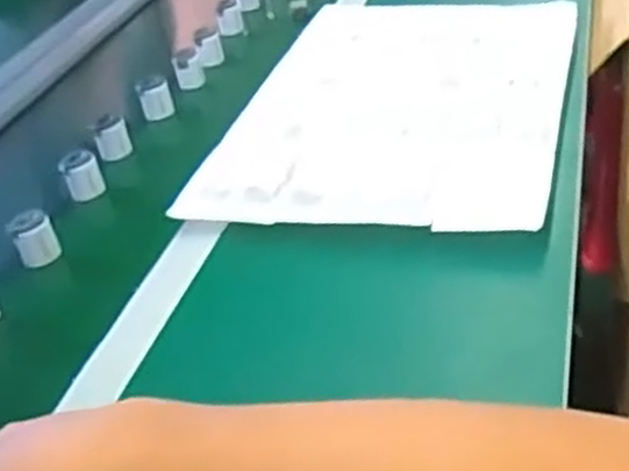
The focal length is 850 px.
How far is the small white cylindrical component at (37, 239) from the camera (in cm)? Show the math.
Edge pixels: (22, 212), (47, 265)
Physical size ≈ 5.1 cm
Size in the image = √((47 − 22)² + (265 − 212)²) = 59 px
Distance = focal length × physical size ÷ size in the image = 850 × 5.1 ÷ 59 = 73.5 cm
